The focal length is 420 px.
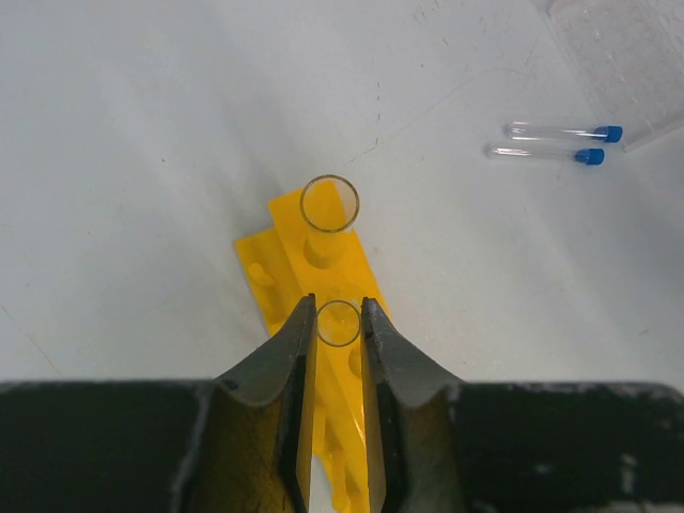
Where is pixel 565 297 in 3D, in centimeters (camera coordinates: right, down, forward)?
(16.7, 2.9, 31.5)

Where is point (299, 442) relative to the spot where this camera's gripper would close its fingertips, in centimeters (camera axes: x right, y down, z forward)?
(-0.7, 1.6, -7.3)

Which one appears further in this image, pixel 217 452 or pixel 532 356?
pixel 532 356

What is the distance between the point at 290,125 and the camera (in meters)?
0.317

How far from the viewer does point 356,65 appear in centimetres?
32.4

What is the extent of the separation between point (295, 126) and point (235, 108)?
48mm

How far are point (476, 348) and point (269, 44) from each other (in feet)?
0.921

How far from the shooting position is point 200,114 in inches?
12.39

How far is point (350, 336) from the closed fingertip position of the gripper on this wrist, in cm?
6.7

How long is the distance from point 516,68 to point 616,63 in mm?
82

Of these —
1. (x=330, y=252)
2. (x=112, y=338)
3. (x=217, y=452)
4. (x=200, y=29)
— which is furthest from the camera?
(x=200, y=29)

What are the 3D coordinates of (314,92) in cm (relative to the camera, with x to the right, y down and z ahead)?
(-2.4, -12.9, 32.0)

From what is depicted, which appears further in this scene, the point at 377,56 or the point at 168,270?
the point at 377,56

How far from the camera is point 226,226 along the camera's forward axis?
12.13 inches

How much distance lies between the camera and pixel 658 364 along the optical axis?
0.314 meters

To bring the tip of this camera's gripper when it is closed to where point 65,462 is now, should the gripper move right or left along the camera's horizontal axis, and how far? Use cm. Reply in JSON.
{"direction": "left", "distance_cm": 1.9}

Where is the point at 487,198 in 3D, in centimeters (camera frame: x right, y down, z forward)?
(10.9, -4.7, 31.9)

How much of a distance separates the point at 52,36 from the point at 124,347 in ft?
0.793

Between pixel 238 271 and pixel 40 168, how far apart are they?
0.545ft

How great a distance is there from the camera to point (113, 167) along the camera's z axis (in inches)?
12.12

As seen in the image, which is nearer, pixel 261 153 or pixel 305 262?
pixel 305 262

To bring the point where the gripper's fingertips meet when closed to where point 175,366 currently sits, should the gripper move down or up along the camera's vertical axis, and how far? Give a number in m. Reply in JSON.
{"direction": "down", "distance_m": 0.058}

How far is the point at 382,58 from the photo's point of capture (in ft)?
1.067

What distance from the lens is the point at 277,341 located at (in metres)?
0.103

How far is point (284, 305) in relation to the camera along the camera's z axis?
251 mm

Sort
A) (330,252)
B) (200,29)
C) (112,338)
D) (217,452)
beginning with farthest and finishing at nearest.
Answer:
(200,29), (112,338), (330,252), (217,452)

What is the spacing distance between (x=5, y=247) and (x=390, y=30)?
1.086 ft
